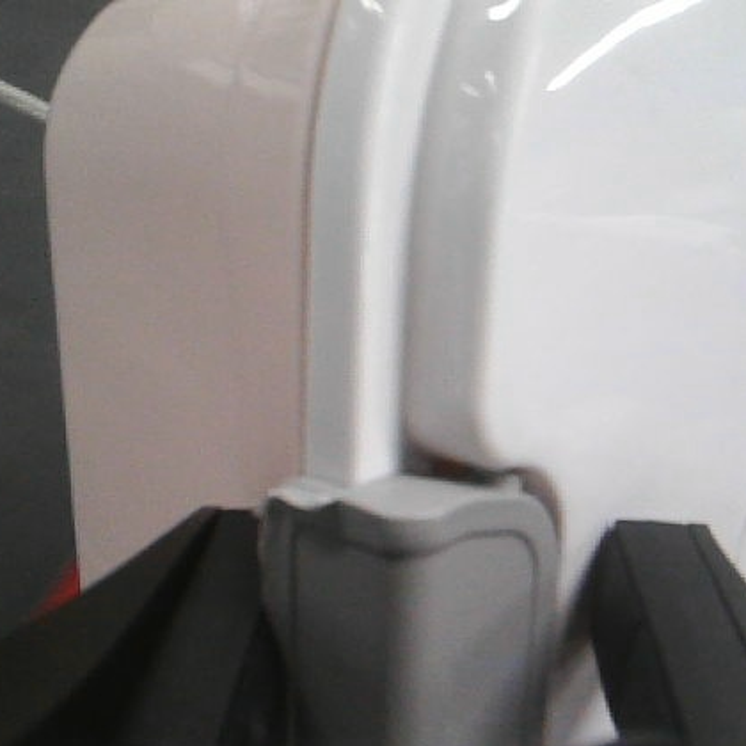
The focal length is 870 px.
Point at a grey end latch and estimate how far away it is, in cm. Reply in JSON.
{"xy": [411, 585], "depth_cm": 8.7}
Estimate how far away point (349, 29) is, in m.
0.087
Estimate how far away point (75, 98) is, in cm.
11.4
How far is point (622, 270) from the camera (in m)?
0.110
